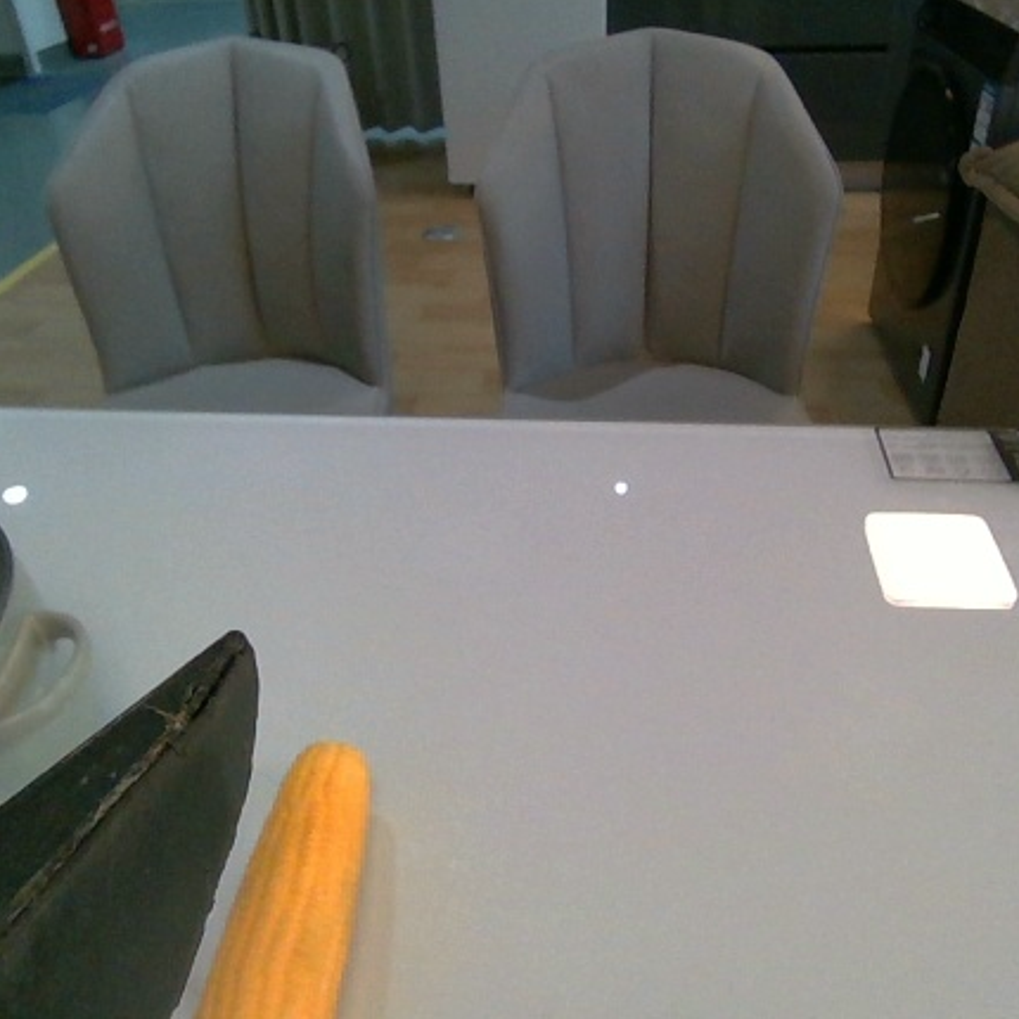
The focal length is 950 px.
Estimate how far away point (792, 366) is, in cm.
125.8
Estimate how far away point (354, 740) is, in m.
0.51
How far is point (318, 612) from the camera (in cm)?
61.1
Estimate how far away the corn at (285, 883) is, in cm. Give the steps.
Actual size ≈ 5.0 cm
Edge pixels: (244, 875), (360, 899)
Size in pixels = √((360 - 244)² + (899 - 875)²) = 118 px
Distance = focal length × actual size / size in pixels = 950 × 5.0 / 118 = 40.3 cm
